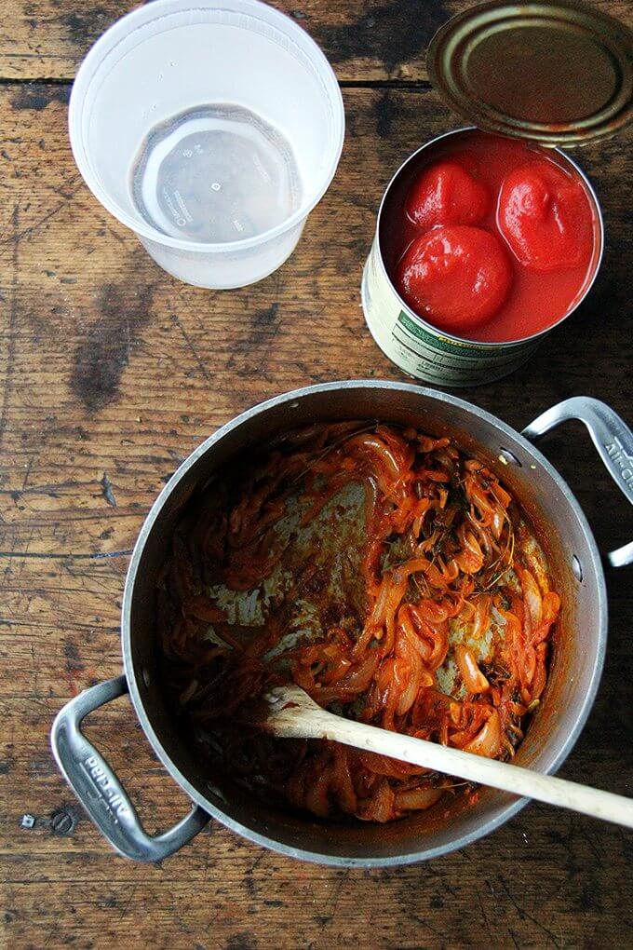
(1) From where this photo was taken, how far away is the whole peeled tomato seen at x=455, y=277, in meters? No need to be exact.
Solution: 0.58 meters
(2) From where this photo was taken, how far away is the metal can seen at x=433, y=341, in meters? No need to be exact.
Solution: 0.58 meters
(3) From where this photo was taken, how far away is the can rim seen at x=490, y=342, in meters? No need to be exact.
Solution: 0.58 meters
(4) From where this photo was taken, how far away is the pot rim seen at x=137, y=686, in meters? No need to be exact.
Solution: 0.56 meters
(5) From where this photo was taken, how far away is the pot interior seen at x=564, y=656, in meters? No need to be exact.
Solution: 0.62 meters
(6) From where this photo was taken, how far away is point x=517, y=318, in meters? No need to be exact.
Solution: 0.59 meters
